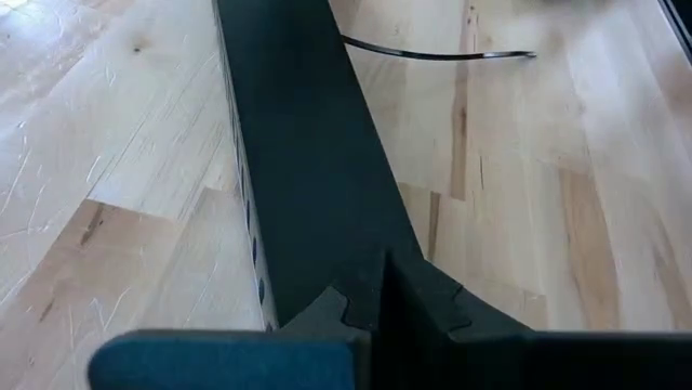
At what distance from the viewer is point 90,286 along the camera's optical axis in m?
0.114

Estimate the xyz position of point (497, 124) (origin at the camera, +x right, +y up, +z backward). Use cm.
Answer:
(7.8, 3.9, -18.3)

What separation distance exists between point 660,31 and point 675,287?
20.7cm

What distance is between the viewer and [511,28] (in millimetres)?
223

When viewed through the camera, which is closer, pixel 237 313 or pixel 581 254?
pixel 237 313

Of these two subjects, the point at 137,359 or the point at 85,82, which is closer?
the point at 137,359

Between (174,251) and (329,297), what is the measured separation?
0.079 meters

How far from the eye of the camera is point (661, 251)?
169 millimetres

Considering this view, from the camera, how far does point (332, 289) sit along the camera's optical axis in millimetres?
73

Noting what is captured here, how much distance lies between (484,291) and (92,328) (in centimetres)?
13.9

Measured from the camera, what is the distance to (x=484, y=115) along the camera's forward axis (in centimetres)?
18.4

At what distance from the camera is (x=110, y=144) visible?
0.441 feet

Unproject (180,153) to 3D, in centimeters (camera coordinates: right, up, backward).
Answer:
(-6.7, 1.8, -13.9)

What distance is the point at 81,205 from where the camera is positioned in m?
0.123

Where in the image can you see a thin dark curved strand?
(433, 55)

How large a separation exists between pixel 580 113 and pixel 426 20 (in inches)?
4.12

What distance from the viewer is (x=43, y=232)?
0.385 ft

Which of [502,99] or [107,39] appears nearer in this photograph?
[107,39]
